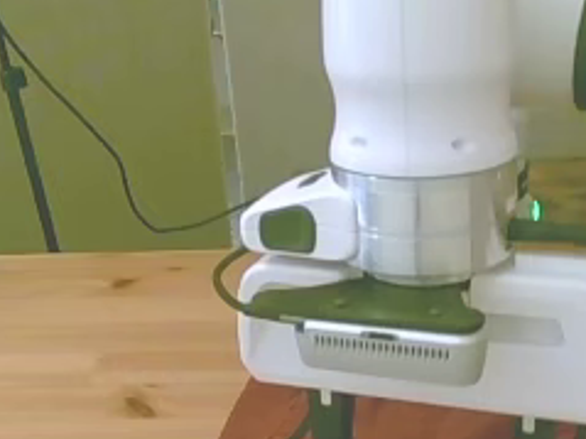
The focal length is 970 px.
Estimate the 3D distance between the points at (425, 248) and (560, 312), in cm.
7.1
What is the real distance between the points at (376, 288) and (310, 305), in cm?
4.5
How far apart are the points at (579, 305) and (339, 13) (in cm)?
16.7
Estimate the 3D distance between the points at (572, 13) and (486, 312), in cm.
14.6
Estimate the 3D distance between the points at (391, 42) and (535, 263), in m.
0.121
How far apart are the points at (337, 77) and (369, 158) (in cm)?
3.8
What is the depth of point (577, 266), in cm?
43.9
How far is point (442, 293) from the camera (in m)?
0.452
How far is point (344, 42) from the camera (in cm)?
41.0
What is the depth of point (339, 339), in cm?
49.2
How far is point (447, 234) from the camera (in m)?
0.428
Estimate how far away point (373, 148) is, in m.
0.421
